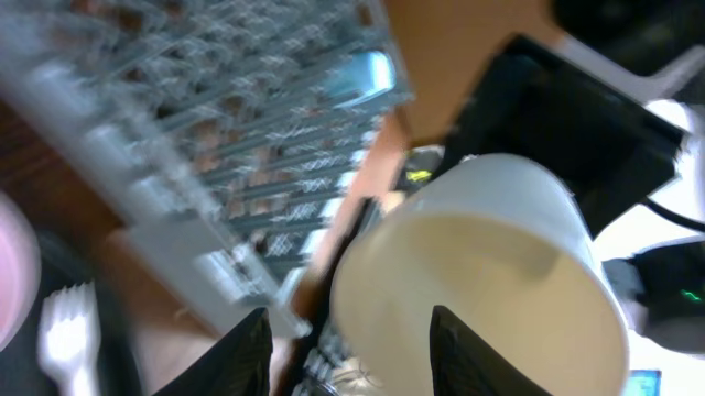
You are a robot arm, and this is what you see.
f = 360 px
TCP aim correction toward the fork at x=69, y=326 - 18.8 cm left and 10.8 cm down
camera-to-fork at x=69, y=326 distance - 23.5 cm
